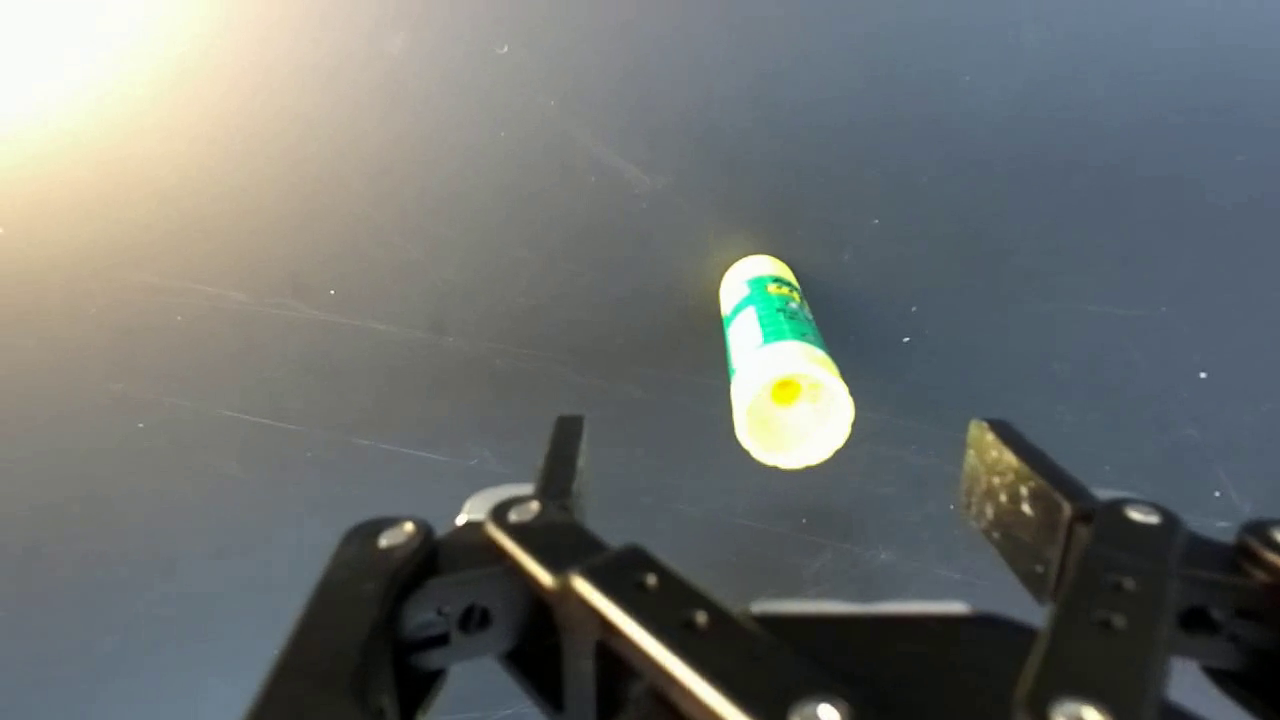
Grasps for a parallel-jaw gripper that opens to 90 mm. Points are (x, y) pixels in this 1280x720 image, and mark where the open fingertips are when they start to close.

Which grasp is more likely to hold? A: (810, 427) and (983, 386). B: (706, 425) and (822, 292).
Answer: B

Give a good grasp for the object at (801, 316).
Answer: [[696, 395], [865, 348]]

